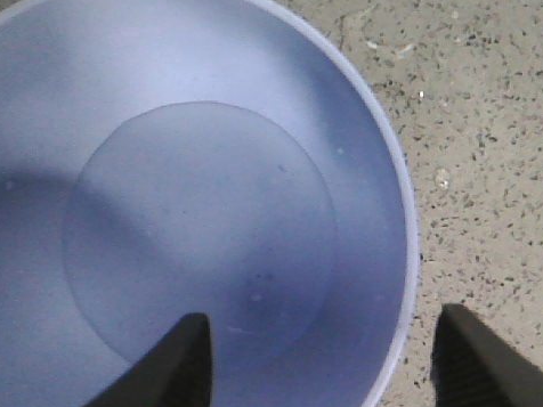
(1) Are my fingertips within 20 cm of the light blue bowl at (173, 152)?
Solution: Yes
